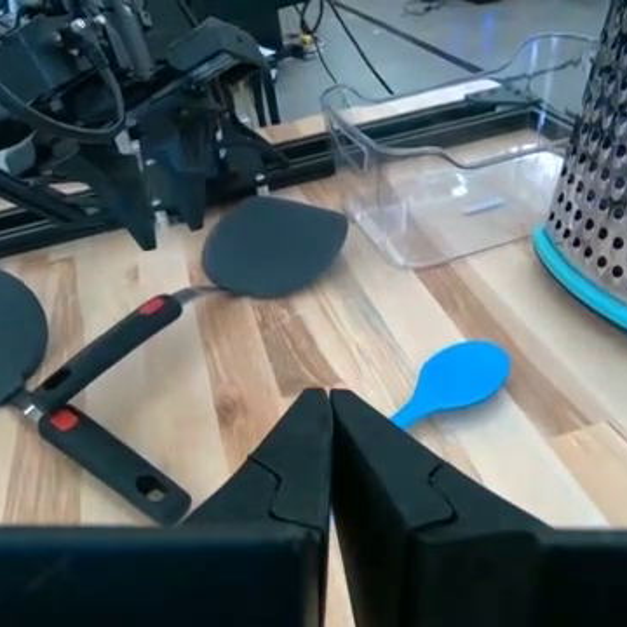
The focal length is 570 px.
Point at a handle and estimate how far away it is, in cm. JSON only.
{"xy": [72, 429], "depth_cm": 34.2}
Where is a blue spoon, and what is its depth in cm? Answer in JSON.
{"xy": [462, 375], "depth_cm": 34.3}
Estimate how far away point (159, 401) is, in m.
0.382
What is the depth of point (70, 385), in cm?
35.5
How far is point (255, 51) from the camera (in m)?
0.344
